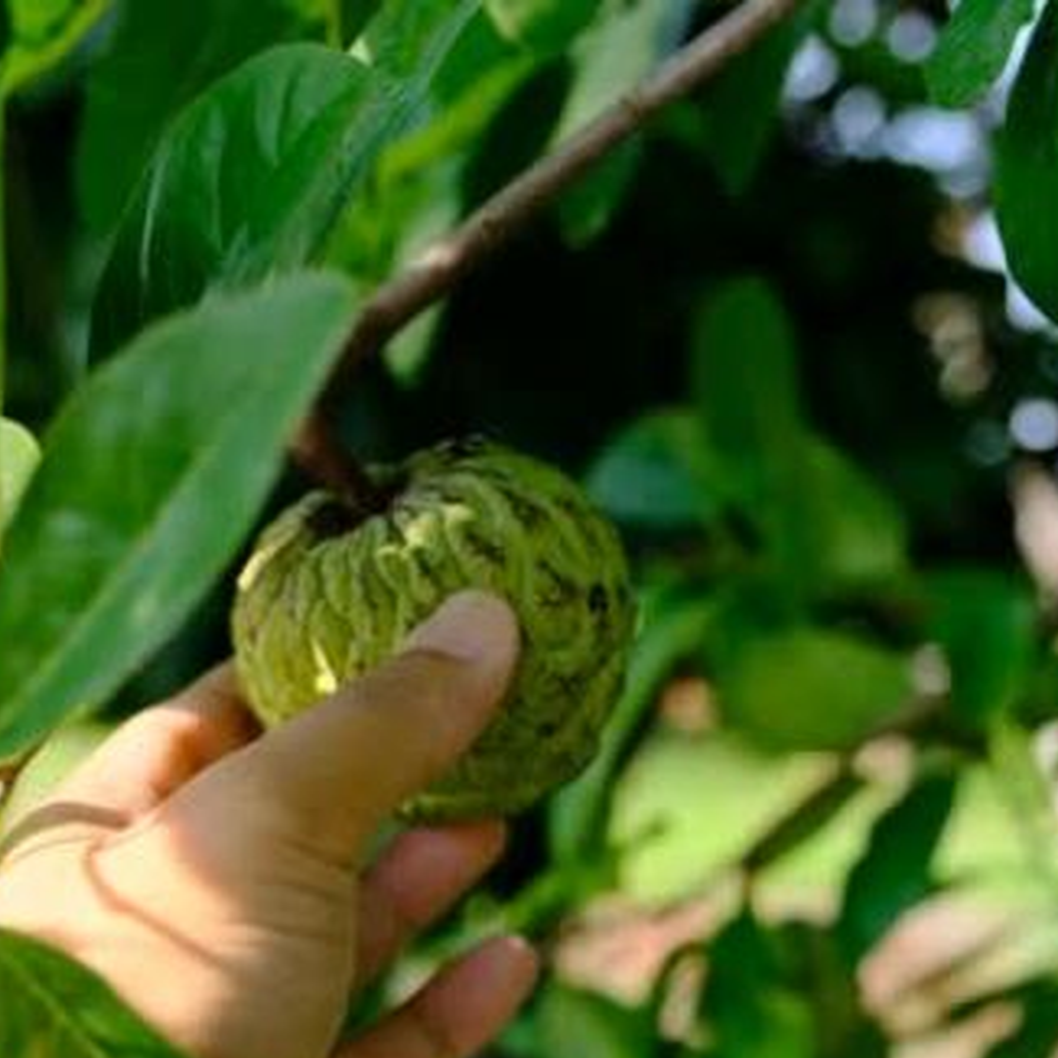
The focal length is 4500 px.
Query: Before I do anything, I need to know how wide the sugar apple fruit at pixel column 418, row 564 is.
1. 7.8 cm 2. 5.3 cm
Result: 1. 7.8 cm
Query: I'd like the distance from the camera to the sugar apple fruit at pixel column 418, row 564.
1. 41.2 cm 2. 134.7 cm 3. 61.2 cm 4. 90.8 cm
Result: 4. 90.8 cm
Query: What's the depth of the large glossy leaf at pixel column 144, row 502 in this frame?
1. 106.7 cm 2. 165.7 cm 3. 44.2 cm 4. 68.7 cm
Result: 4. 68.7 cm
